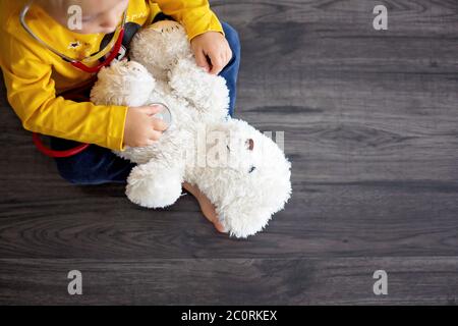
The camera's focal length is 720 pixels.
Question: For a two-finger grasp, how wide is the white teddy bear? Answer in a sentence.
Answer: My estimate is 196 millimetres.

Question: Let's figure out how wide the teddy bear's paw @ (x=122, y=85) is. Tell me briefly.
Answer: The teddy bear's paw @ (x=122, y=85): about 66 millimetres.

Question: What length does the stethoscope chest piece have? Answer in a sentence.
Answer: I make the stethoscope chest piece about 42 millimetres.

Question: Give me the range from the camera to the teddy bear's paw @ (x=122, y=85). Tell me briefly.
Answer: Estimated at 1080 millimetres.

